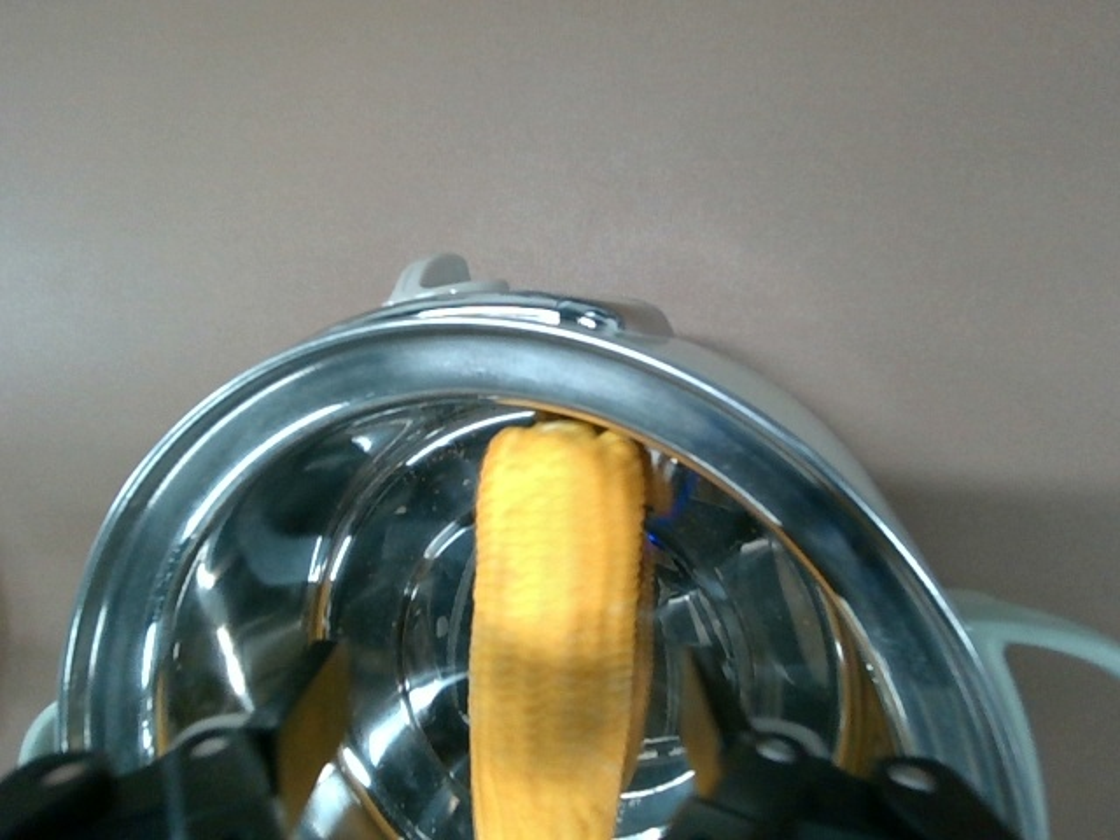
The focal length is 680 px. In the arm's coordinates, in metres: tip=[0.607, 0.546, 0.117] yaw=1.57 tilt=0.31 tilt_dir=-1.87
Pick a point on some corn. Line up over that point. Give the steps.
Corn: pixel (562, 630)
Spot straight below the gripper: (525, 663)
Gap right in the picture ≈ 0.009 m
Gap up in the picture ≈ 0.008 m
Picture right, in the arm's axes = (cos(yaw), sin(yaw)) = (cos(1.57), sin(1.57)) = (0.001, 1.000)
Picture up, in the arm's axes = (-sin(yaw), cos(yaw)) = (-1.000, 0.001)
Move = gap right × picture right + gap up × picture up = 0.009 × (0.001, 1.000) + 0.008 × (-1.000, 0.001) = (-0.008, 0.009) m
Target = tip + move = (0.607, 0.546) + (-0.008, 0.009) = (0.599, 0.555) m
Length of the move = √((-0.008)² + 0.009²) = 0.012 m
Lined up already (within 0.02 m)? 0.012 < 0.02, so yes
